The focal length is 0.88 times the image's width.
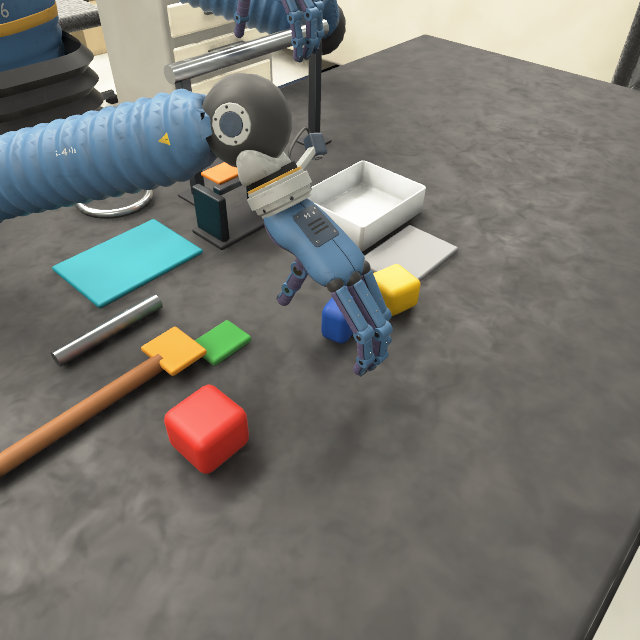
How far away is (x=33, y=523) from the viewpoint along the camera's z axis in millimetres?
509

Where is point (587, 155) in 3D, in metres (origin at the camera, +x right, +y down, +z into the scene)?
(0.505, -0.311, 1.067)

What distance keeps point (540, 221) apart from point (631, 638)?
35.81 inches

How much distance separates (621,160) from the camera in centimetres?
105.5

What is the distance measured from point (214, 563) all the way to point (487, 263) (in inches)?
21.54

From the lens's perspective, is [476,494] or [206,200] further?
[206,200]

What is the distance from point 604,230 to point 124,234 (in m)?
0.733

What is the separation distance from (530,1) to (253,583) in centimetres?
270.7

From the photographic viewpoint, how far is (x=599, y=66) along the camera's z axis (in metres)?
2.382

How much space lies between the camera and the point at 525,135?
1127 mm

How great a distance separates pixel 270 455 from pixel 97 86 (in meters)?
3.387

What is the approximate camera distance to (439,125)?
45.44 inches

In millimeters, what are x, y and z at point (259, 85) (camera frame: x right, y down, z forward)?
(-54, -210, 506)

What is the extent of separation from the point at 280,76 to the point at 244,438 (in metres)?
3.364

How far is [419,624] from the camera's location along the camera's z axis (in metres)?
0.453

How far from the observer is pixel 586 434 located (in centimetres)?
59.3

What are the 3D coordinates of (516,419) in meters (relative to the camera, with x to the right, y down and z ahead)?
(0.211, 0.107, 0.606)

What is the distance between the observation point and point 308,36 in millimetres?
814

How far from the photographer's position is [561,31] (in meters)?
2.414

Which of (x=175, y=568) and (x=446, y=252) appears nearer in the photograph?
(x=175, y=568)

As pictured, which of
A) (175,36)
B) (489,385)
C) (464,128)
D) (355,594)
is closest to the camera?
(355,594)

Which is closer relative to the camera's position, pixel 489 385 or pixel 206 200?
pixel 489 385

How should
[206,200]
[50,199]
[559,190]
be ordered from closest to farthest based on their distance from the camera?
[50,199]
[206,200]
[559,190]
